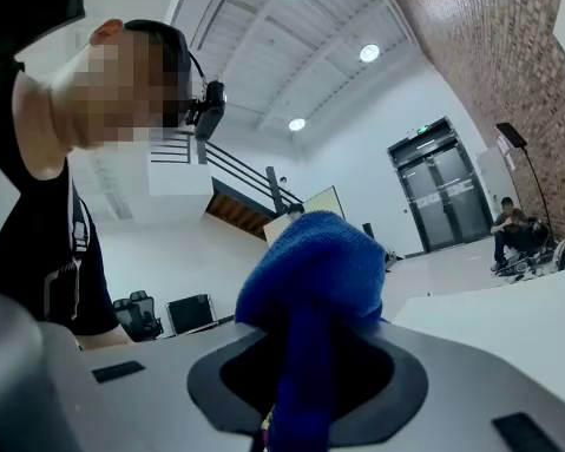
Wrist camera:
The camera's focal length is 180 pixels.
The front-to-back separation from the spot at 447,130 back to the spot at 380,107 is 1.3 m.
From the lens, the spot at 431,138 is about 3.5 m away.
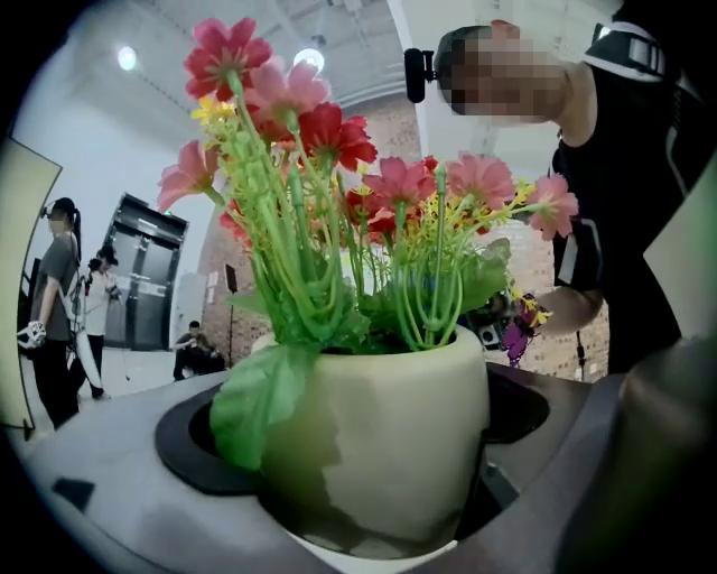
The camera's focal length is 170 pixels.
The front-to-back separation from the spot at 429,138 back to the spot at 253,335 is 1.0 m.
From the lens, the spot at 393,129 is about 2.1 m away.
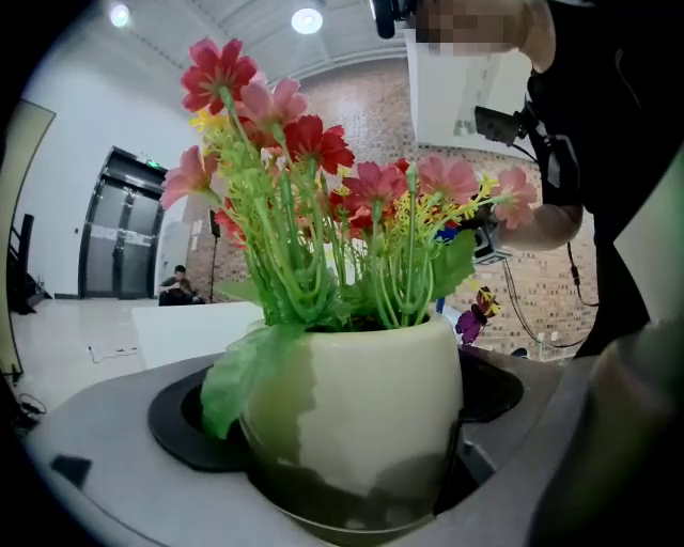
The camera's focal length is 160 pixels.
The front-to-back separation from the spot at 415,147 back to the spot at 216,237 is 0.5 m.
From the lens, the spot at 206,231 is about 2.5 m away.
